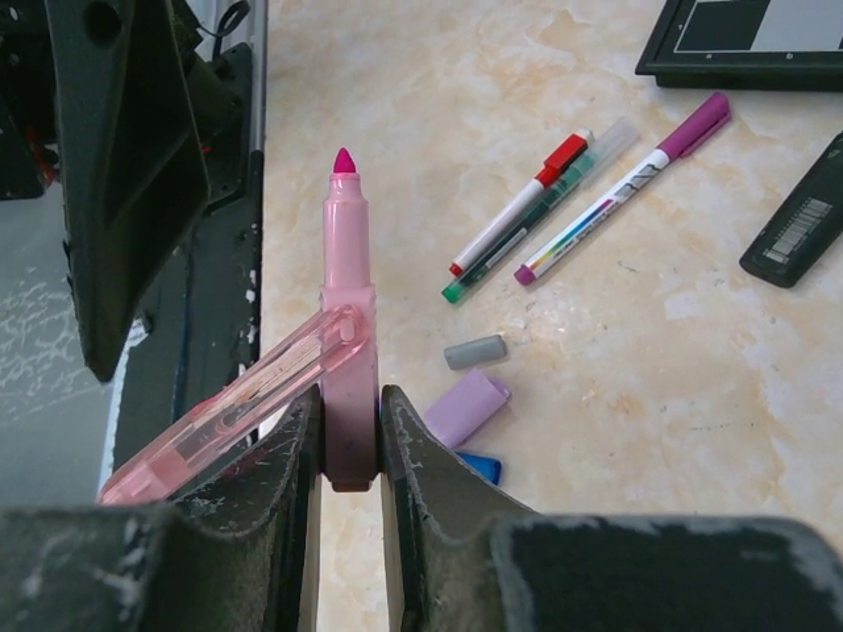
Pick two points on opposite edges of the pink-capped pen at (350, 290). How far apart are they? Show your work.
Real span ≈ 7.5 cm
Opposite edges: (350, 157), (350, 490)
Span in the image = 490 - 157 = 333 px
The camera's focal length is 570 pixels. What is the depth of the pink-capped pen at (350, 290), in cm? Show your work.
Distance from the camera = focal length * real span / span in the image = 570 * 7.5 / 333 = 12.8 cm
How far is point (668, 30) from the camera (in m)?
0.313
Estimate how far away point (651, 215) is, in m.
0.295
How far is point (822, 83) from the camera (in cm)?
27.2
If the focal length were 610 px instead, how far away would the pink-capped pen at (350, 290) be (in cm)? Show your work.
Distance from the camera = focal length * real span / span in the image = 610 * 7.5 / 333 = 13.7 cm
